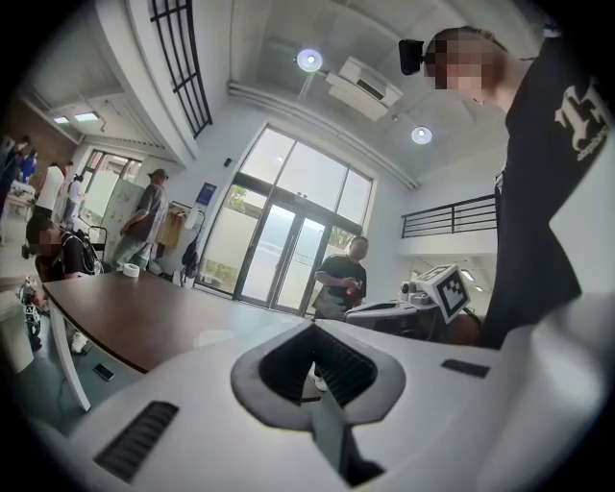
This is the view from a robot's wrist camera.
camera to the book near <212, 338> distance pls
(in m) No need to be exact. 0.5 metres
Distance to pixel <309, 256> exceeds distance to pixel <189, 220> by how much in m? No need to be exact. 1.3 metres
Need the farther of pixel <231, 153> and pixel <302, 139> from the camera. pixel <302, 139>
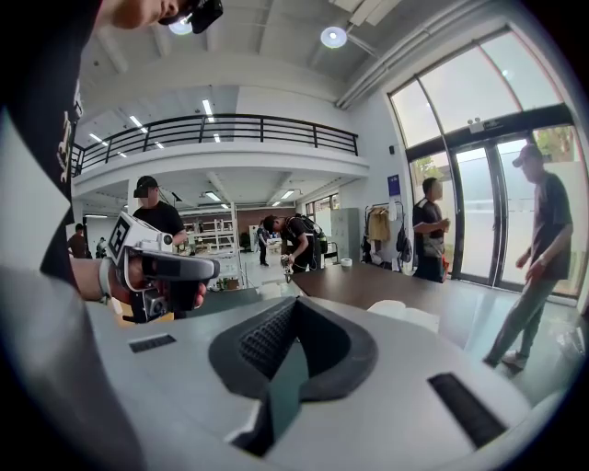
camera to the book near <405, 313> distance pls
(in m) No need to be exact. 0.5 metres
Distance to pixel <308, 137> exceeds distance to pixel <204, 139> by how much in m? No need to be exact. 0.7 metres
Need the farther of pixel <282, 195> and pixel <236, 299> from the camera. pixel <282, 195>
